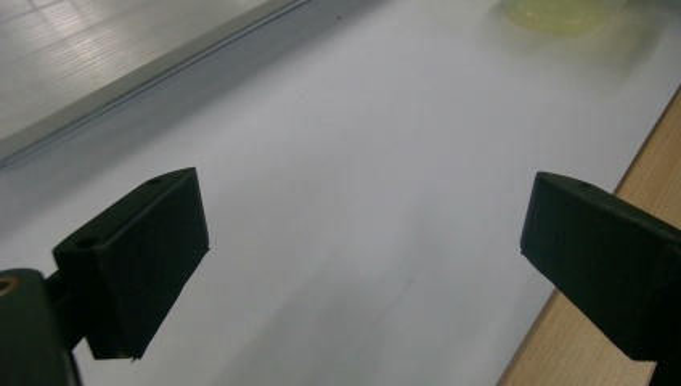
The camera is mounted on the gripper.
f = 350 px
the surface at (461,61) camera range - 0.230 m
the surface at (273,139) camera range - 0.192 m
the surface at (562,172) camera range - 0.177 m
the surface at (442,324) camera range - 0.135 m
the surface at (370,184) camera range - 0.174 m
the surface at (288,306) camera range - 0.140 m
